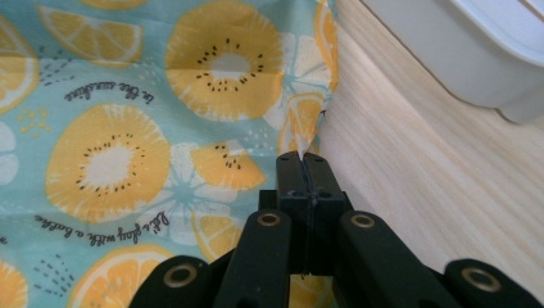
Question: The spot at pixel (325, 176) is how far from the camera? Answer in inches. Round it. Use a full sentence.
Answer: The distance from the camera to the spot at pixel (325, 176) is 3 in.

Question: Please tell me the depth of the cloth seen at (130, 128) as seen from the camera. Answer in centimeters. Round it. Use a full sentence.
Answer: The distance from the camera to the cloth seen at (130, 128) is 12 cm.

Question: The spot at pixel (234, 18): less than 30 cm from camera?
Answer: Yes

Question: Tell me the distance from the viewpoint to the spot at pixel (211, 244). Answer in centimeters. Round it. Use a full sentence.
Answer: Looking through the camera, the spot at pixel (211, 244) is about 9 cm away.

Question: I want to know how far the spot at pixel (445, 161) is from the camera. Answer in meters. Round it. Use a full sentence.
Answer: Looking through the camera, the spot at pixel (445, 161) is about 0.12 m away.

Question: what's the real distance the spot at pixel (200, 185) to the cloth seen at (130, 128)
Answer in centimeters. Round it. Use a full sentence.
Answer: The actual distance between the spot at pixel (200, 185) and the cloth seen at (130, 128) is close to 4 cm.

